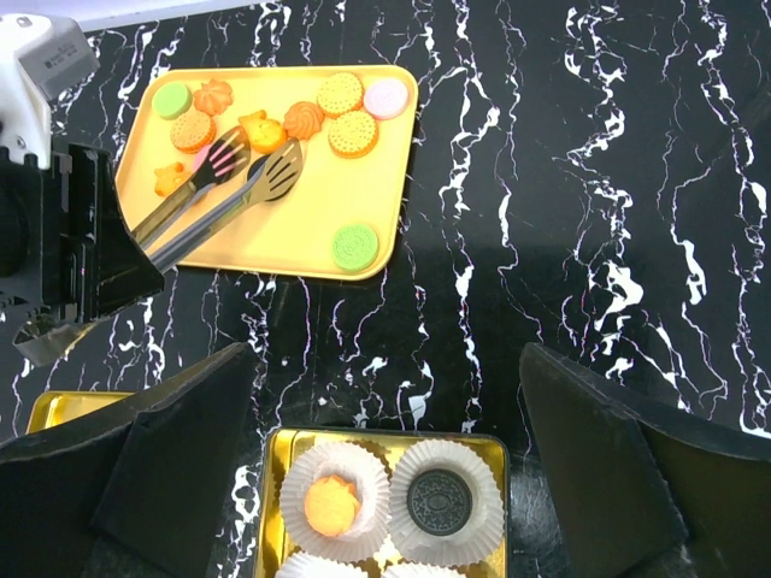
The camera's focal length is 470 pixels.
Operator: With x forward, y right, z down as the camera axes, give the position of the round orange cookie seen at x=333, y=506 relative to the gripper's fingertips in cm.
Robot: [19.9, -4.1, 13.8]
